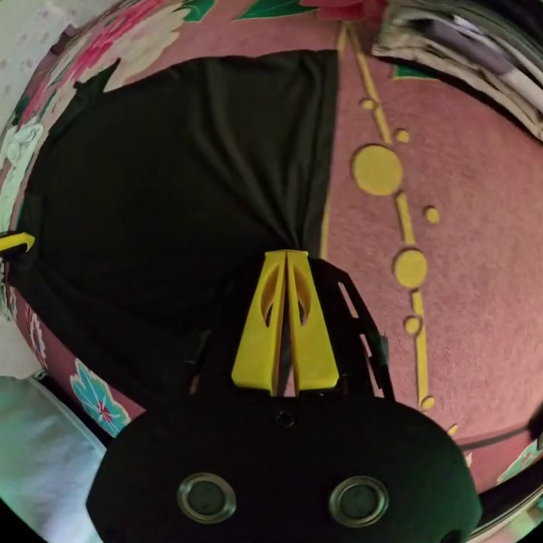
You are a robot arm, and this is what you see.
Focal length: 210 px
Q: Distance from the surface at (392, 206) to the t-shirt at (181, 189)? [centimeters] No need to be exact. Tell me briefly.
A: From the t-shirt at (181, 189) to the surface at (392, 206) it is 26 centimeters.
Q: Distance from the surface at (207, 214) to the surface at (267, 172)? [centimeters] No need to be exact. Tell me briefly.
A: From the surface at (267, 172) to the surface at (207, 214) it is 9 centimeters.
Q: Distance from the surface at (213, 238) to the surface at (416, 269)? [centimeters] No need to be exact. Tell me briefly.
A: From the surface at (416, 269) to the surface at (213, 238) it is 24 centimeters.
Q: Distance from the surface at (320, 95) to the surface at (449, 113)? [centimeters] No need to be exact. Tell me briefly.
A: From the surface at (449, 113) to the surface at (320, 95) it is 20 centimeters.
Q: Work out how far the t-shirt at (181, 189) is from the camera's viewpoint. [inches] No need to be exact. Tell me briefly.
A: The z-distance from the camera to the t-shirt at (181, 189) is 10 inches.
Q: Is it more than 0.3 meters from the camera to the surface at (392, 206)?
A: No
